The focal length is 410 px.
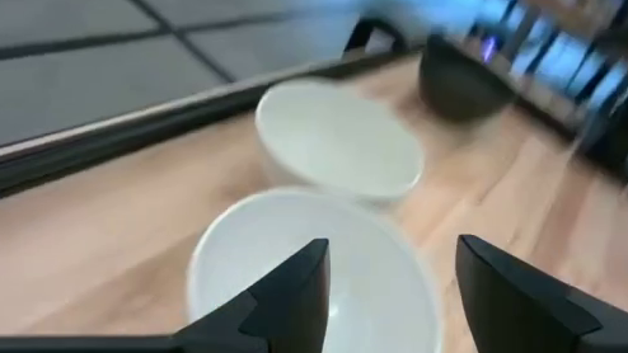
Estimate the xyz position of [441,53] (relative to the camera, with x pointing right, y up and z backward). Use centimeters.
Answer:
(23.6, 22.6, -74.0)

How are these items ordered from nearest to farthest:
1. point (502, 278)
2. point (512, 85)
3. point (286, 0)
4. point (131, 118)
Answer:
1. point (502, 278)
2. point (131, 118)
3. point (512, 85)
4. point (286, 0)

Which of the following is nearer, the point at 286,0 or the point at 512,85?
the point at 512,85

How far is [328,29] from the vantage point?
283.6cm

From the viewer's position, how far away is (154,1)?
230.3 cm

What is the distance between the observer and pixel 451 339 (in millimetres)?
321

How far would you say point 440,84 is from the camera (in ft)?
1.870

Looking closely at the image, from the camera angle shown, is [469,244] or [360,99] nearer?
[469,244]

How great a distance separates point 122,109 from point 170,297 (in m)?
1.519

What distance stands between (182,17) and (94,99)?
0.884m

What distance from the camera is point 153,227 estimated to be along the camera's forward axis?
0.315 meters

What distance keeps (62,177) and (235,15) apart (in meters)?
2.388

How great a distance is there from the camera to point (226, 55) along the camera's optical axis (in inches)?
84.78

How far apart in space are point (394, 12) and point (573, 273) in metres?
3.434

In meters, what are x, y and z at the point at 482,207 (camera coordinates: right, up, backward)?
(0.196, -0.036, -0.461)

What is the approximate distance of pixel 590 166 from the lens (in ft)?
2.081

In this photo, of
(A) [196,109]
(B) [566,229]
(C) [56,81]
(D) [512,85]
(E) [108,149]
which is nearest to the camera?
(E) [108,149]

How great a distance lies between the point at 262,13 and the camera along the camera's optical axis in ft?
8.678

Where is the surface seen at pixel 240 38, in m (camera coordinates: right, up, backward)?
(-0.396, 0.760, -2.324)

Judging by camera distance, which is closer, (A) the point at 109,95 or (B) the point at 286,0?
(A) the point at 109,95

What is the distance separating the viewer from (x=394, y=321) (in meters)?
0.262

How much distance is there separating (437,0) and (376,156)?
4.256 metres

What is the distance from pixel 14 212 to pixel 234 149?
0.570 ft
